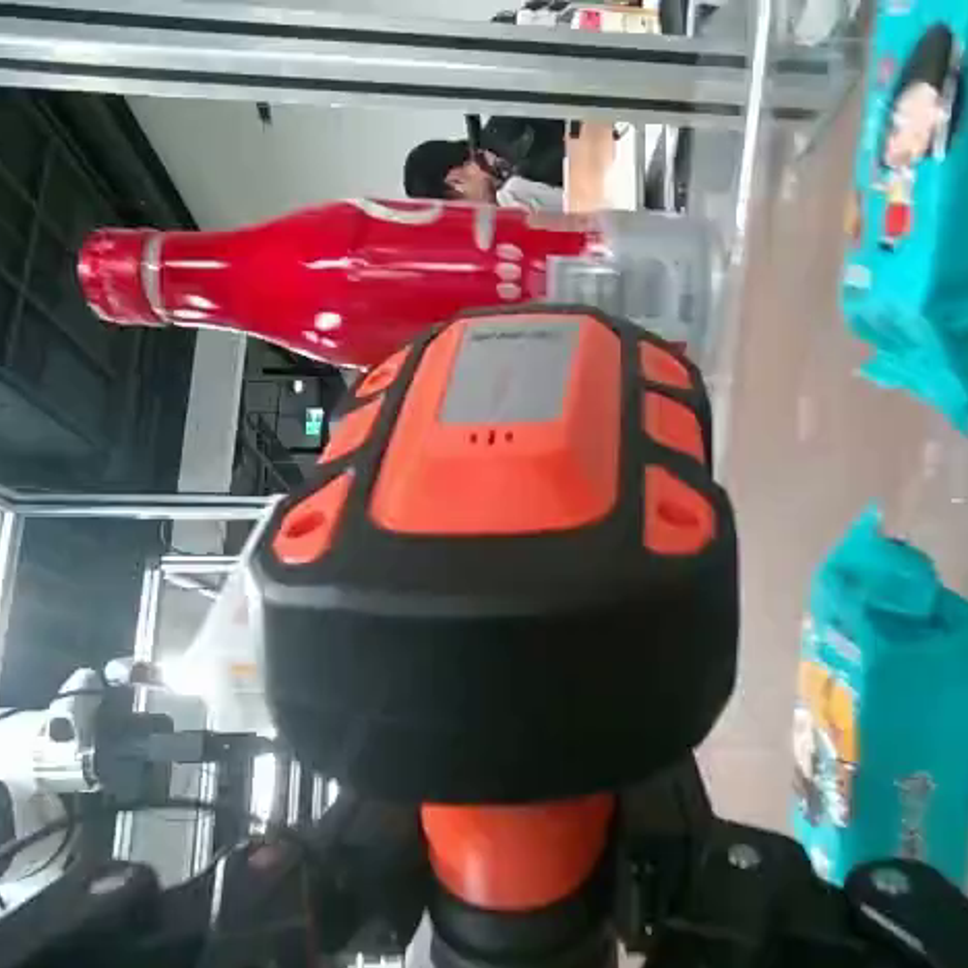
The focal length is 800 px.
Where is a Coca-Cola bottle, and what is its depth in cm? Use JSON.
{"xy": [334, 280], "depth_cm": 23.2}
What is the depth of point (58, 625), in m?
4.297
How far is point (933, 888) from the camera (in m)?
0.095
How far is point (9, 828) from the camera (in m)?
0.794
